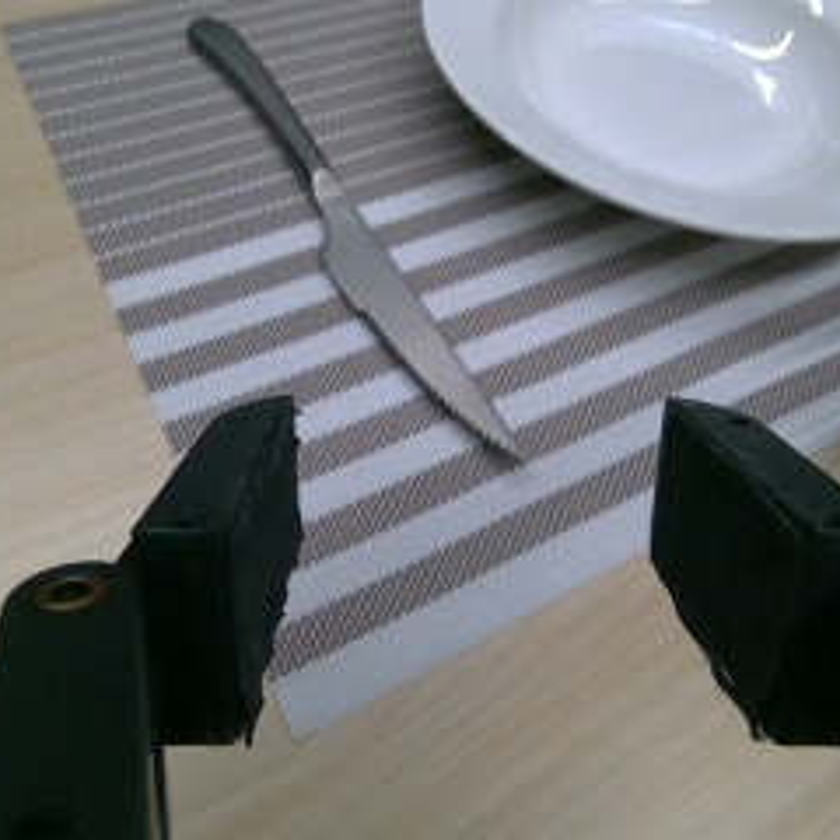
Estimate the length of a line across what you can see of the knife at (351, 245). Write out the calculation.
True size ≈ 2.1 cm
Endpoints: (323, 265), (372, 231)
Size in pixels = sqrt((372 - 323)^2 + (265 - 231)^2) = 60 px
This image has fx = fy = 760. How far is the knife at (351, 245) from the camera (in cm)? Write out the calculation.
Distance = focal length * true size / size in pixels = 760 * 2.1 / 60 = 26.6 cm
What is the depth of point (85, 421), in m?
0.212
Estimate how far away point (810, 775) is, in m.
0.183
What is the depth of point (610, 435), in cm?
22.9
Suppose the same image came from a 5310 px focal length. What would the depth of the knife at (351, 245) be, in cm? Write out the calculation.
Distance = focal length * true size / size in pixels = 5310 * 2.1 / 60 = 185.8 cm
